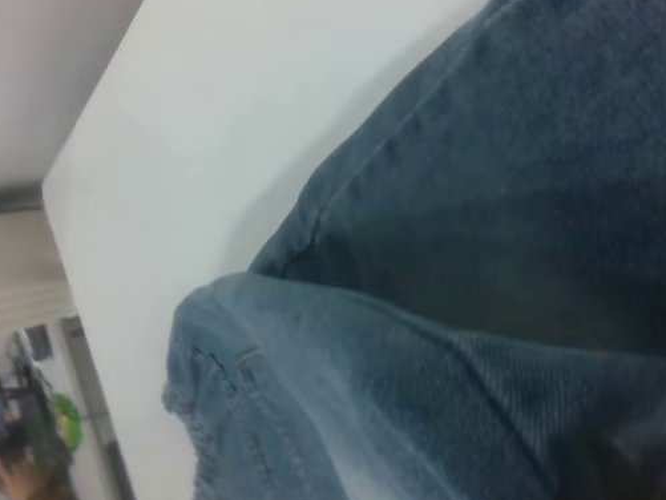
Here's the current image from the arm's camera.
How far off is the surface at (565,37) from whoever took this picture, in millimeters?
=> 224 millimeters
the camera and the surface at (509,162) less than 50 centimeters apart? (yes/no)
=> yes
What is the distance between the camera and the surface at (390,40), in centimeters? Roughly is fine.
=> 30 centimeters
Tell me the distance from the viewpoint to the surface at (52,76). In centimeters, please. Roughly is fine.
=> 69 centimeters
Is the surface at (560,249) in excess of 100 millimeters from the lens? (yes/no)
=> yes
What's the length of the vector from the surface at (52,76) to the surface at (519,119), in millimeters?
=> 546 millimeters
